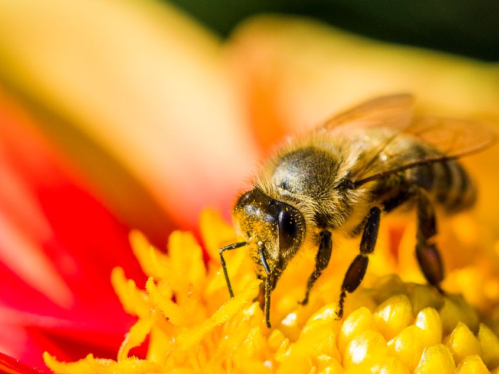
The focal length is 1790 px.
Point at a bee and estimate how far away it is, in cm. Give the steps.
Location: (356, 190)
Edges: (220, 254), (491, 127)
Size in pixels = √((491 − 220)² + (254 − 127)²) = 299 px
Real size ≈ 1.4 cm
Depth = focal length × real size ÷ size in pixels = 1790 × 1.4 ÷ 299 = 8.4 cm
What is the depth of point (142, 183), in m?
0.103
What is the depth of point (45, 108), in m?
0.102
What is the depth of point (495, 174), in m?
0.108
